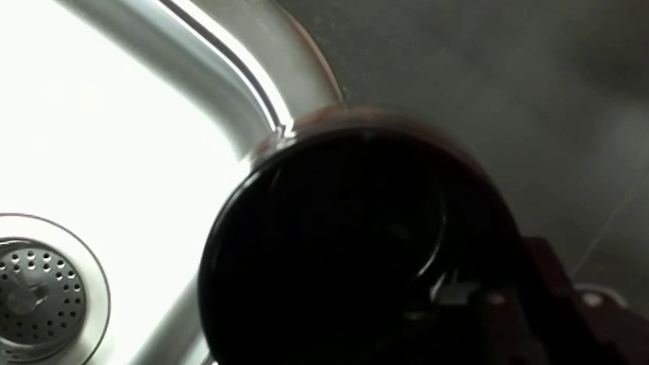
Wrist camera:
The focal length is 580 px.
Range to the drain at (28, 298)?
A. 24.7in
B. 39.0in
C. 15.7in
C
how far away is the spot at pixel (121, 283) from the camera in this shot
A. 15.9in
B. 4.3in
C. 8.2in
A
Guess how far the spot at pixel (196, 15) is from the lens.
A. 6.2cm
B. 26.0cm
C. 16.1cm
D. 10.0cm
B
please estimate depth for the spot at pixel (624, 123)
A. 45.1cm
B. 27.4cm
B
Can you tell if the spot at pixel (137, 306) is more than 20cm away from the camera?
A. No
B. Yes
B
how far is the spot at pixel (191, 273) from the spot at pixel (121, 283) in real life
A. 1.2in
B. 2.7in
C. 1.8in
C
